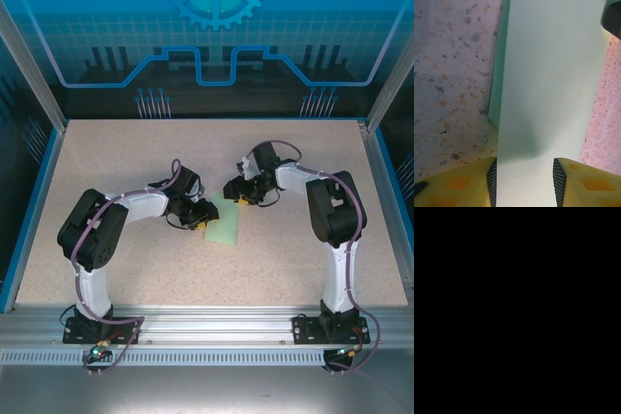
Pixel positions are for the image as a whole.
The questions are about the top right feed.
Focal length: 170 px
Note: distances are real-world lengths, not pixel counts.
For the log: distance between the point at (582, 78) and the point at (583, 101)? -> About 2 cm.
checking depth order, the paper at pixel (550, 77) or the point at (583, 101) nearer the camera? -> The paper at pixel (550, 77) is closest.
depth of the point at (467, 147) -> 9 cm, roughly.
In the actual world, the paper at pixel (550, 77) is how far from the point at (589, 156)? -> Looks like 13 cm.
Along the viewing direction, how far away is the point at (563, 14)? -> Approximately 9 cm.
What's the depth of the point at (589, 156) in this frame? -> Close to 19 cm.
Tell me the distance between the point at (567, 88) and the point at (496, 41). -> They're about 6 cm apart.
